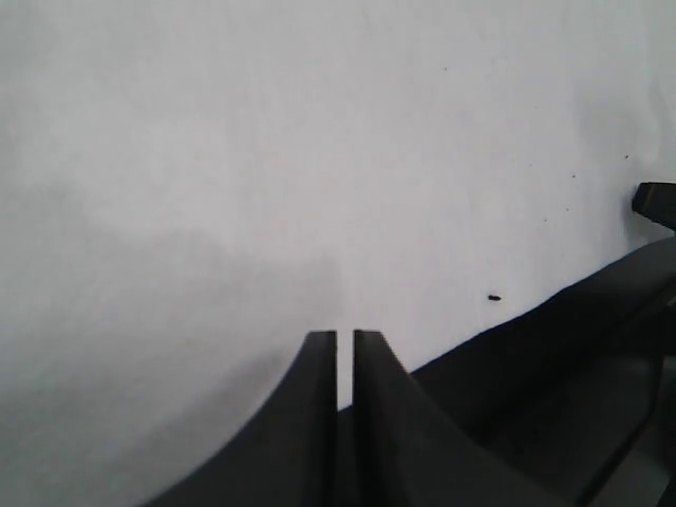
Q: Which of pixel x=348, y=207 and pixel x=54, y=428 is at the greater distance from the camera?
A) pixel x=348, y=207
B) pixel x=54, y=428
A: A
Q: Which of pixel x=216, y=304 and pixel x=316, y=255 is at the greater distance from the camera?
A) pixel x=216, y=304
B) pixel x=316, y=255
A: B
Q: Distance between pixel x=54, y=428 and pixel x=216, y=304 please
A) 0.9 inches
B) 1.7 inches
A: B
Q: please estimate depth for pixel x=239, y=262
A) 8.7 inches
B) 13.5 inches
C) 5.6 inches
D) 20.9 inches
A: C
